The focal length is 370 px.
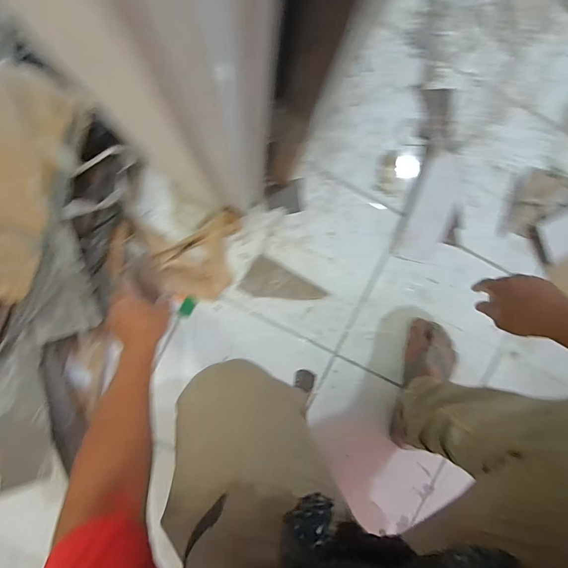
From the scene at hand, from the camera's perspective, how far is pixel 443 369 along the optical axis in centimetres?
69.4

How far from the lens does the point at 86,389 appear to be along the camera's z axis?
66.7 cm

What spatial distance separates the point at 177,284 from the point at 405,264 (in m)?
0.441

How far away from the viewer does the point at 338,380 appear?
72.5cm

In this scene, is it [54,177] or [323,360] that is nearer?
[54,177]

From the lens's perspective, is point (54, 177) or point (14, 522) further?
point (14, 522)

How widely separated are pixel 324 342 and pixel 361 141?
394 mm

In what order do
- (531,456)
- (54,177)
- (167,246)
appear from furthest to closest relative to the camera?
1. (167,246)
2. (54,177)
3. (531,456)

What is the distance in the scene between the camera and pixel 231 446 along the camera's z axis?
1.387 feet

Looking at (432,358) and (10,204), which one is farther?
(432,358)

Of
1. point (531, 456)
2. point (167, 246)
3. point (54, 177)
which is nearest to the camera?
point (531, 456)

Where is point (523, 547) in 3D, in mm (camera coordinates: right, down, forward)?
(225, 248, 345)

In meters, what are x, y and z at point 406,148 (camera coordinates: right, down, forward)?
(0.232, -0.256, 0.691)

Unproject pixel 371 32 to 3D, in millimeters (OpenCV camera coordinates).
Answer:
(164, -475, 691)

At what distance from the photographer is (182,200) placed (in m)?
0.687

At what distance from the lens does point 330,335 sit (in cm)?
72.1

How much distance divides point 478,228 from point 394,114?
27.6cm

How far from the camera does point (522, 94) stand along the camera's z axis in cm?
72.9

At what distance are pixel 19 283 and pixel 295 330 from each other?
1.557 feet

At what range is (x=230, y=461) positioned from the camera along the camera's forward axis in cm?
41.7

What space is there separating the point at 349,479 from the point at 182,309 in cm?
49.6

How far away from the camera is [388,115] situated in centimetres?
69.7

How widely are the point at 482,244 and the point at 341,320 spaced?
32.1 cm
